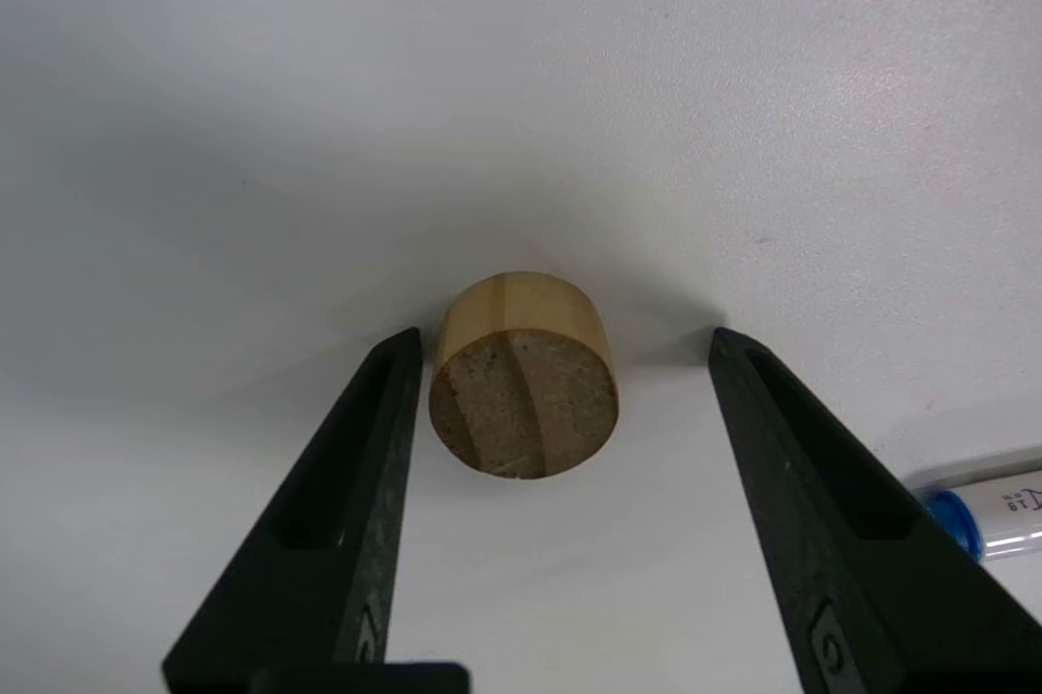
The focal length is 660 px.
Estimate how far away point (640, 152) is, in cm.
10.9
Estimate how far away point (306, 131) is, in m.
0.107
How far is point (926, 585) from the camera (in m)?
0.076
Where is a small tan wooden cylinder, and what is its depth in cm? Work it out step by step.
Pixel: (522, 389)
Endpoints: (523, 272), (523, 478)
Span in the image = 478 - 272 = 206 px
Physical span ~ 3.7 cm
Depth = focal length * physical span / span in the image = 660 * 3.7 / 206 = 11.9 cm
